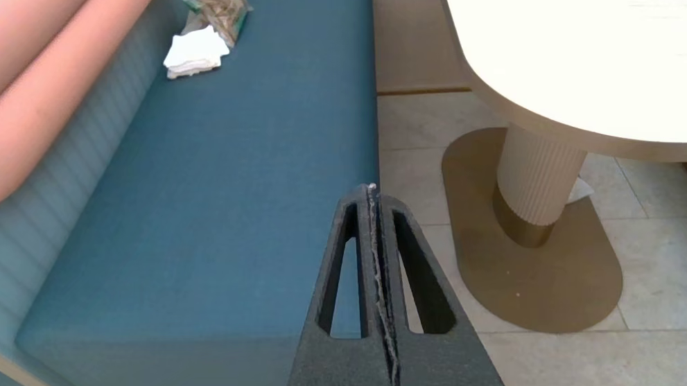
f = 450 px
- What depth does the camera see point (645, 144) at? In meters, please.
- 0.360 meters
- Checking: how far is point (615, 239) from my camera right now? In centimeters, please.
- 123.3 centimeters
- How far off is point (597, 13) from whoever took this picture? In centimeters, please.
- 50.3 centimeters
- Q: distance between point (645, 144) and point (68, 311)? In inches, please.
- 27.7 inches
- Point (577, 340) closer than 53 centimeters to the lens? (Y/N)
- N
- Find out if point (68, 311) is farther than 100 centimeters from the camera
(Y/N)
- N
